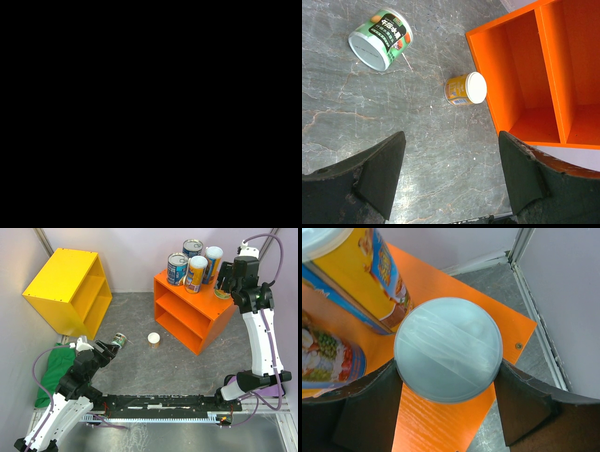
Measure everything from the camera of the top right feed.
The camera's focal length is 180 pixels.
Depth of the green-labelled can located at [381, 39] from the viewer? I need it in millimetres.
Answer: 242 mm
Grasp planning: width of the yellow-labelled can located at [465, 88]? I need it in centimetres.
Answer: 6.3 cm
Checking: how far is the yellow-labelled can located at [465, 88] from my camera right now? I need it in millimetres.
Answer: 367 mm
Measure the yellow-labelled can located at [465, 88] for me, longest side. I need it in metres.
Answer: 0.096 m
